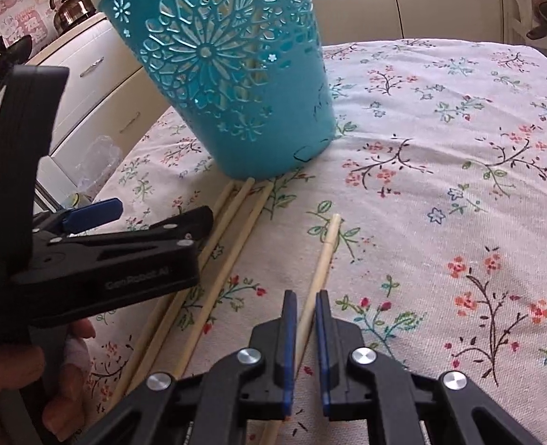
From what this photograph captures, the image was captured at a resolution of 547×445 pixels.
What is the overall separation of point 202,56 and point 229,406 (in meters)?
0.146

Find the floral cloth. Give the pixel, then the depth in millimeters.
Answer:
[496,178], 127 millimeters

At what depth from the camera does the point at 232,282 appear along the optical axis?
0.155 m

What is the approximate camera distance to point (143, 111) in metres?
1.225

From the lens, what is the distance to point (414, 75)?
220mm

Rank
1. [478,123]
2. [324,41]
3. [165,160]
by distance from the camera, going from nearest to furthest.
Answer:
[478,123] → [165,160] → [324,41]

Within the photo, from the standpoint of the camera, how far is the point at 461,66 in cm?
20.7

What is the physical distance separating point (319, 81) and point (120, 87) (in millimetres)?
1284

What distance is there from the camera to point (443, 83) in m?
0.200

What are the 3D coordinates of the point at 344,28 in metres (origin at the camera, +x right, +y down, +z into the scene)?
(0.236, -0.713, 0.867)

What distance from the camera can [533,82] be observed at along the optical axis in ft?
0.522

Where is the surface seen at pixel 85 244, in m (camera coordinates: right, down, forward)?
(-0.087, 0.009, 0.113)

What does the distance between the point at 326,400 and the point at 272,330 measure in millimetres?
35

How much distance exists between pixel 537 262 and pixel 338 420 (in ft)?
0.369

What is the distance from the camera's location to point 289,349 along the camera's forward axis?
0.277 feet

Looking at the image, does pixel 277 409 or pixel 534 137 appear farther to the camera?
pixel 534 137

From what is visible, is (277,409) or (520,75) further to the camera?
(520,75)

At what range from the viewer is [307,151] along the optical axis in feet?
0.621
